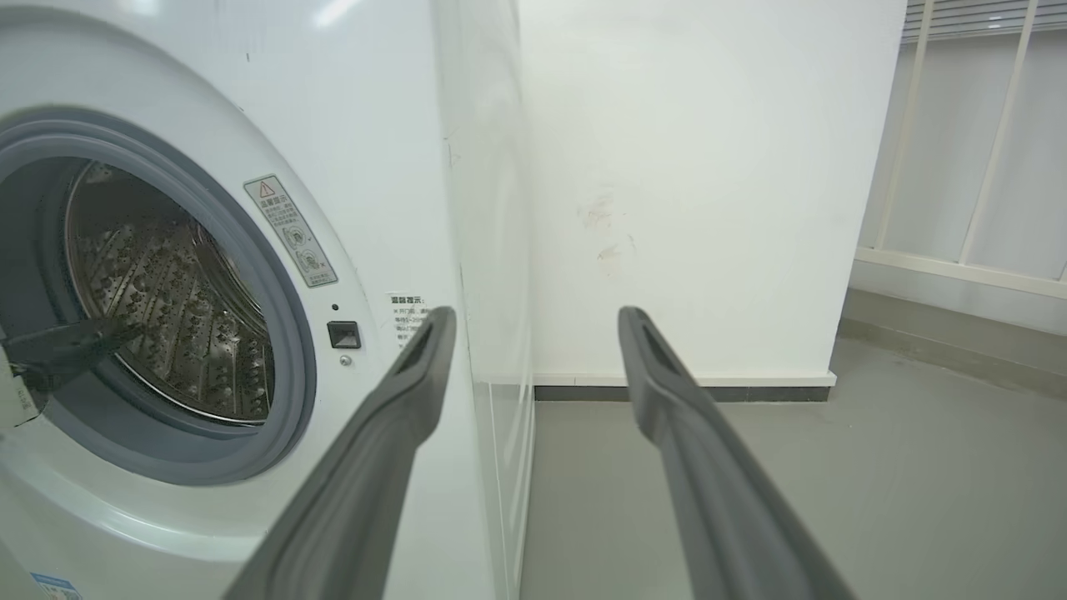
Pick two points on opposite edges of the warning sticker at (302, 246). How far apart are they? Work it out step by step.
Actual span ≈ 8.1 cm
Edge pixels: (258, 179), (326, 283)
Span in the image = sqrt((326 - 258)^2 + (283 - 179)^2) = 124 px
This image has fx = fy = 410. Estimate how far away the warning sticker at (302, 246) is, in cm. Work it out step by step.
Depth = focal length * actual span / span in the image = 410 * 8.1 / 124 = 26.8 cm
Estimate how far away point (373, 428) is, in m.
0.07
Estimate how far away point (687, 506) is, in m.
0.07
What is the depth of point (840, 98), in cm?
74.5
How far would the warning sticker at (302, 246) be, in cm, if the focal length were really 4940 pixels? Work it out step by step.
Depth = focal length * actual span / span in the image = 4940 * 8.1 / 124 = 322.7 cm
